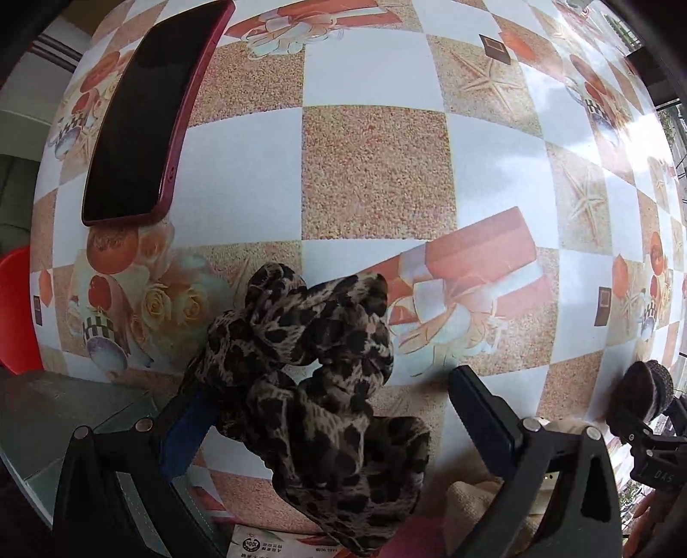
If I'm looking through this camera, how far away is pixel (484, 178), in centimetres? 9.8 centimetres
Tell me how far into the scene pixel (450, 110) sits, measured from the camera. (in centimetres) 9.4 centimetres
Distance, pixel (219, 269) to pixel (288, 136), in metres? 0.065 metres
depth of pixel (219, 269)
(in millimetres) 106 millimetres
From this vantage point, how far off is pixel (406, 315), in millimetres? 106 millimetres
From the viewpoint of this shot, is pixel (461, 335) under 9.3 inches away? yes
